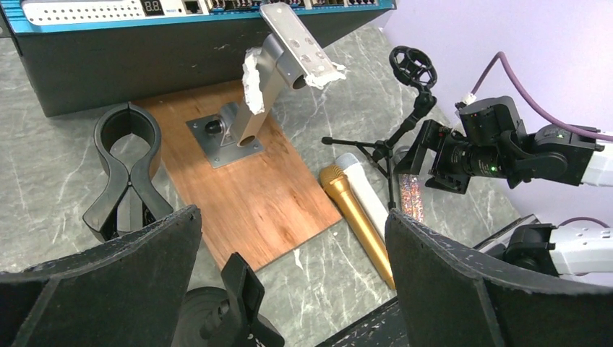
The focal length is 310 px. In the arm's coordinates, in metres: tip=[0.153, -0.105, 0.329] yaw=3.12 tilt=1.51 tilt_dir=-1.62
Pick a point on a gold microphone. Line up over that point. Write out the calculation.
Gold microphone: at (332, 177)
Spot straight below the gripper: (206, 324)
Error right in the image ≈ 0.165 m
Error up in the image ≈ 0.240 m
Image right, in the arm's axes = (cos(yaw), sin(yaw)) = (cos(3.12), sin(3.12)) = (-1.000, 0.022)
Image up, in the arm's axes = (-sin(yaw), cos(yaw)) = (-0.022, -1.000)
Move = error right × image right + error up × image up = 0.165 × (-1.000, 0.022) + 0.240 × (-0.022, -1.000) = (-0.170, -0.236) m
Target = tip + move = (0.153, -0.105) + (-0.170, -0.236) = (-0.017, -0.341) m
Distance to move = √((-0.170)² + (-0.236)²) = 0.291 m
Lined up already (within 0.02 m)? 0.291 ≥ 0.02, so no
